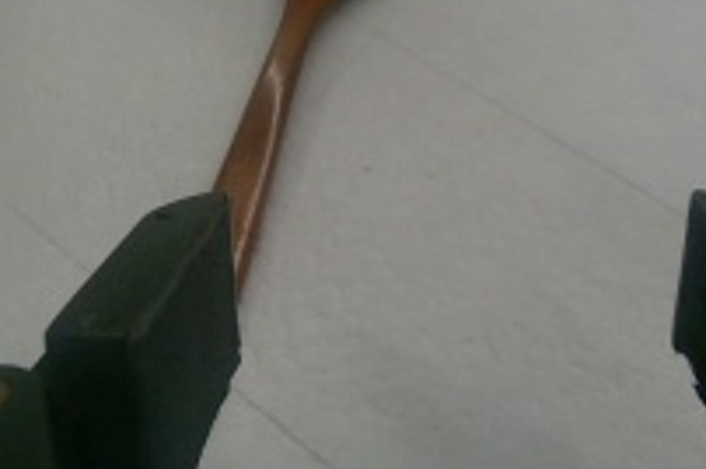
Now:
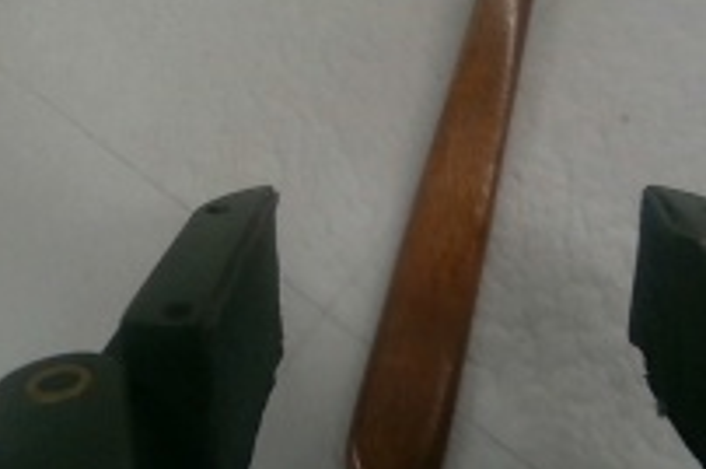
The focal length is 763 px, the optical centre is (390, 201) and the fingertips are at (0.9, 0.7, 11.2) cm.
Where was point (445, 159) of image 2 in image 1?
[226, 188]
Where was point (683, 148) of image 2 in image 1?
[408, 190]
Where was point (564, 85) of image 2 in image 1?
[323, 147]
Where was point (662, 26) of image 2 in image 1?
[396, 109]
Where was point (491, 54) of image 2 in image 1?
[262, 114]
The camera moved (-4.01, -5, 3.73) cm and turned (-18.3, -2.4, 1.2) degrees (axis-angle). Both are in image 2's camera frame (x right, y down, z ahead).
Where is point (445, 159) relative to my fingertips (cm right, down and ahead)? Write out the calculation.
Match in image 1: (226, 188)
Lens distortion: small
Without the rotation = (226, 188) rotated by (18.3, 2.4, -1.2) degrees = (248, -61)
Parallax in y = -61 - 159 = -220 px
Pixels from centre = -61 - 201 = -262 px
Depth = (focal length * move down - pixels from centre * move ahead) / parallax = (763 * (-5) - (-262) * 3.73) / (-220) = (-3815 - (-977.26)) / (-220) = -2837.74 / (-220) = 12.9 cm
Right of the camera = (x - centre x) * depth / focal length = (445 - 390) * 12.9 / 763 = 0.9 cm
Down from the camera = (y - centre y) * depth / focal length = (159 - 201) * 12.9 / 763 = -0.7 cm
Offset = (right, down, depth) - fingertips = (0.9, -0.7, 12.9) - (0.9, 0.7, 11.2) = (0.0, -1.4, 1.7) cm
If I closed now, would that point be between the fingertips? no
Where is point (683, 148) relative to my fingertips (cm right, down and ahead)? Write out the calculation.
Match in image 1: (408, 190)
Lens distortion: small
Without the rotation = (408, 190) rotated by (18.3, 2.4, -1.2) degrees = (439, -65)
Parallax in x = 439 - 683 = -244 px
Pixels from centre = 439 - 390 = 49 px
Depth = (focal length * move right - pixels from centre * move ahead) / parallax = (763 * (-4.01) - 49 * 3.73) / (-244) = (-3059.63 - 182.77) / (-244) = -3242.4 / (-244) = 13.3 cm
Right of the camera = (x - centre x) * depth / focal length = (683 - 390) * 13.3 / 763 = 5.1 cm
Down from the camera = (y - centre y) * depth / focal length = (148 - 201) * 13.3 / 763 = -0.9 cm
Offset = (right, down, depth) - fingertips = (5.1, -0.9, 13.3) - (0.9, 0.7, 11.2) = (4.2, -1.6, 2.1) cm
If I closed now, would that point be between the fingertips? no
